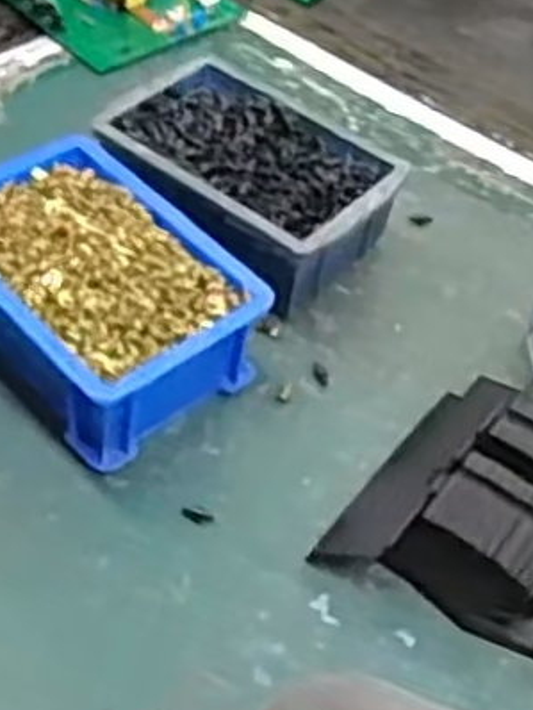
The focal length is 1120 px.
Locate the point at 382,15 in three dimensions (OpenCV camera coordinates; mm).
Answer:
(81, -238, 765)

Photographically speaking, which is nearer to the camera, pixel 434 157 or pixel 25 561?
pixel 25 561

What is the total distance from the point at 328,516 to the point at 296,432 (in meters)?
0.046

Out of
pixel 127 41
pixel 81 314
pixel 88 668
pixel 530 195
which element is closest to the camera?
pixel 88 668

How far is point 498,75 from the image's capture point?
0.732 metres

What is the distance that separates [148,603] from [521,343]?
0.759 ft

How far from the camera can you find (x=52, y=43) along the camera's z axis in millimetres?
700

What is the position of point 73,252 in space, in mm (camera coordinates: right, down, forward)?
(-87, -47, 506)

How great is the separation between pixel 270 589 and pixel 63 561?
83mm

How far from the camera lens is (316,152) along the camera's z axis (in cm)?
57.6

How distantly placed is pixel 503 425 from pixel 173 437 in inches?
5.68

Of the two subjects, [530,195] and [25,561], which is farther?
[530,195]

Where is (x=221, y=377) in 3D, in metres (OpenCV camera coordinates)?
(-0.020, 0.010, 0.509)

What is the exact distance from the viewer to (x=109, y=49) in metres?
0.701

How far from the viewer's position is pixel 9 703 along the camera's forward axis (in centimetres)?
41.5

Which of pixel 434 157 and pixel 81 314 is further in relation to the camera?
pixel 434 157

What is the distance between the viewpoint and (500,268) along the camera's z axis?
0.594m

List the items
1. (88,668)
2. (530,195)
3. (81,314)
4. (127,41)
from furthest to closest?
(127,41) → (530,195) → (81,314) → (88,668)

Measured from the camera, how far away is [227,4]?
74.3 centimetres

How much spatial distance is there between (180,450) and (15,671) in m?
0.119

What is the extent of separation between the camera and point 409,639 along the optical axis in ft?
1.476

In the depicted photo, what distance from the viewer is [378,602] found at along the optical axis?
46.0 cm

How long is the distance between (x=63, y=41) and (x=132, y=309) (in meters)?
0.287
